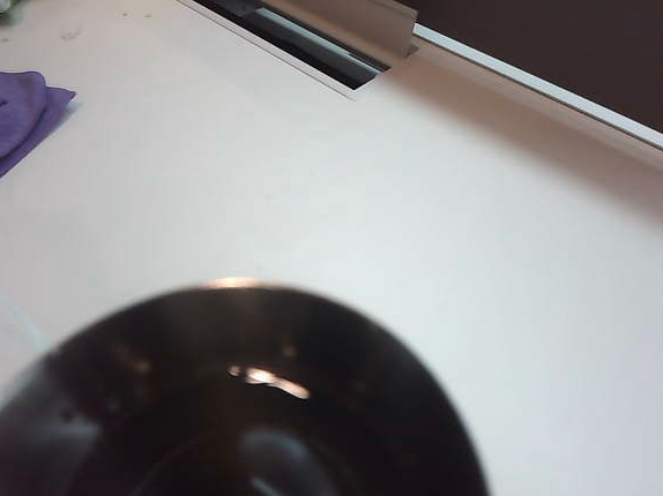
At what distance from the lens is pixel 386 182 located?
480 mm

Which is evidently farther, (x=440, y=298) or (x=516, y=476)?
(x=440, y=298)

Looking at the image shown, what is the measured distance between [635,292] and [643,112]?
0.195 metres

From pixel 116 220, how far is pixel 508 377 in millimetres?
331

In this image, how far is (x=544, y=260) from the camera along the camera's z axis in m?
0.425

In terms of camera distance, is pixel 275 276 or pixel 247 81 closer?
pixel 275 276

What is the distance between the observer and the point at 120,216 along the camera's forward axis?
445mm

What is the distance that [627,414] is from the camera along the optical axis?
0.342 metres

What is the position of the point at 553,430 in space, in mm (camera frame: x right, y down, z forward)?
(141, 116, 335)

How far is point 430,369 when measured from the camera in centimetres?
36.0

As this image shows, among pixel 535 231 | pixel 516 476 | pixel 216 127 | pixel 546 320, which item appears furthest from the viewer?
pixel 216 127

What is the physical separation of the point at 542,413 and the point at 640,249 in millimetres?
184

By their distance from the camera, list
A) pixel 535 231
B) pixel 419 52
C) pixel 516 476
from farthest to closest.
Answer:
pixel 419 52 > pixel 535 231 > pixel 516 476

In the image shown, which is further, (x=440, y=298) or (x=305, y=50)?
(x=305, y=50)

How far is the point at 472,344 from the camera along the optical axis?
1.224ft

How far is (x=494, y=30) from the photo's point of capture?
552mm

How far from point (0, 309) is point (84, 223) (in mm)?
93

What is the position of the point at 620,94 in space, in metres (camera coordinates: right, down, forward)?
(0.275, -0.147, 0.501)

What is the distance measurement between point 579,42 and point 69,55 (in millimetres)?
543

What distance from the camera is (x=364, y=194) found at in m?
0.469

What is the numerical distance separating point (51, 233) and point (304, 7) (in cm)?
43.7

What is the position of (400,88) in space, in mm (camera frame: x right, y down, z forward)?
(75, -176, 577)

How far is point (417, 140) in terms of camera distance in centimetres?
52.1
